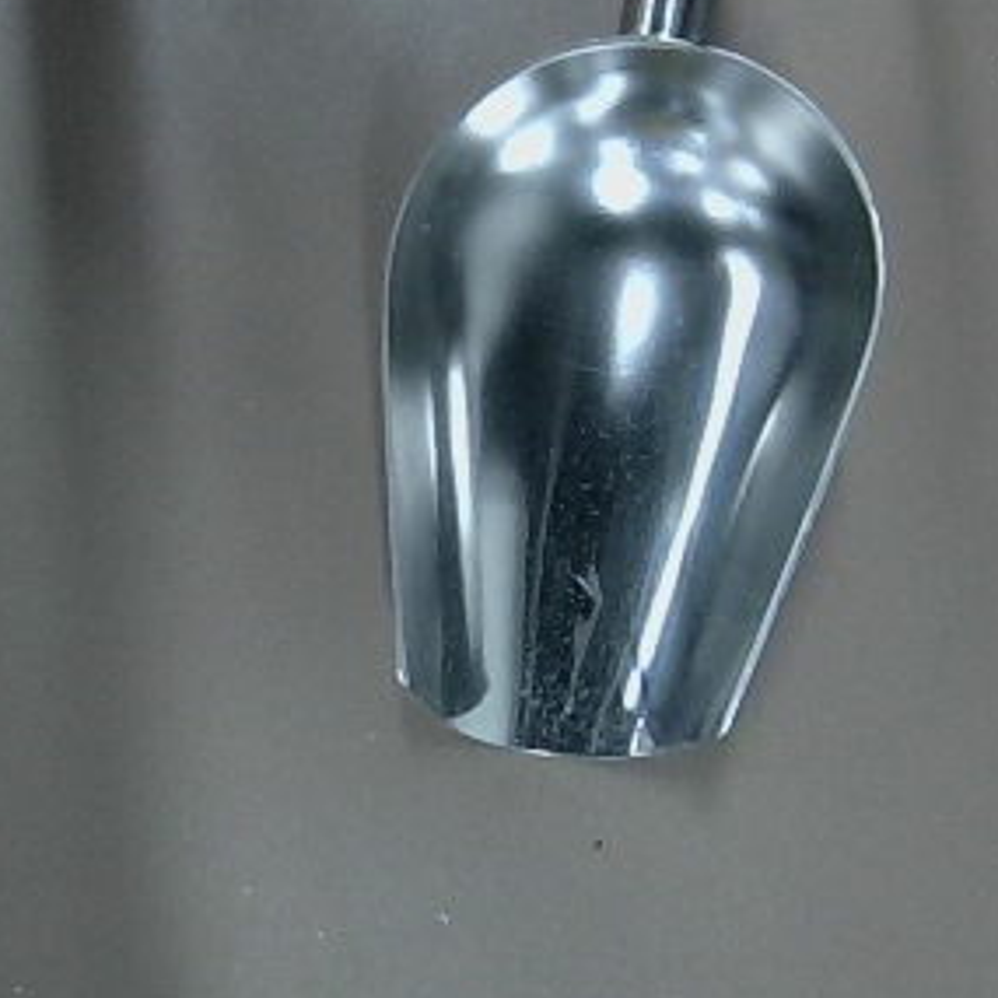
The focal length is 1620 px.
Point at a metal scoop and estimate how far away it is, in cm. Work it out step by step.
Location: (639, 246)
Endpoints: (393, 238), (877, 238)
Apparent size = 877 - 393 = 484 px
Real size ≈ 9.6 cm
Depth = focal length * real size / apparent size = 1620 * 9.6 / 484 = 32.1 cm
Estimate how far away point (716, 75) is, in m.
0.313
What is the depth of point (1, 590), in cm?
35.7
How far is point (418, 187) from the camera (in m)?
0.328
